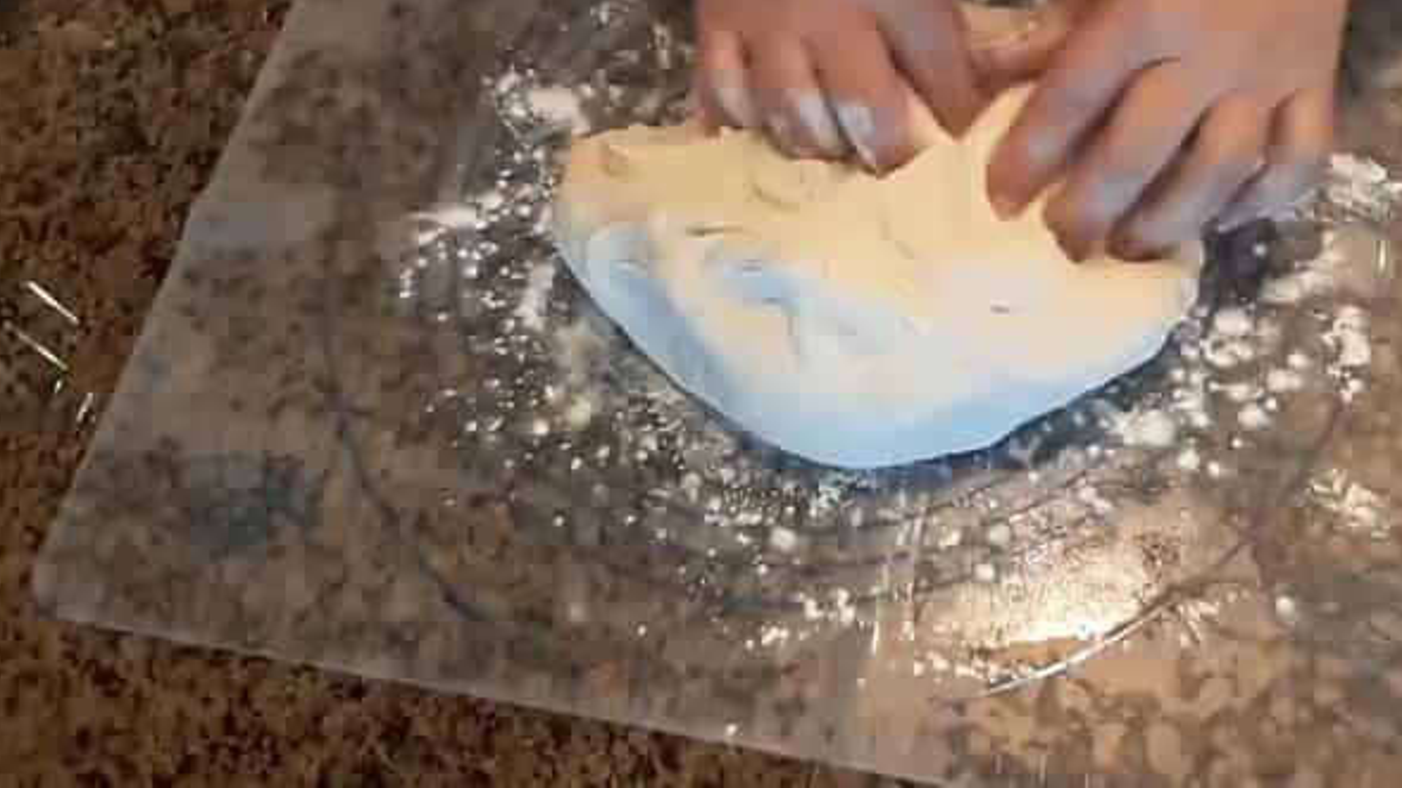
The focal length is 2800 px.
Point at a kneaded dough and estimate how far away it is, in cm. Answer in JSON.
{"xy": [853, 289], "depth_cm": 108.1}
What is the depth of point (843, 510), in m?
1.11
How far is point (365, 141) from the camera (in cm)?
124.1
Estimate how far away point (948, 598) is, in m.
1.09
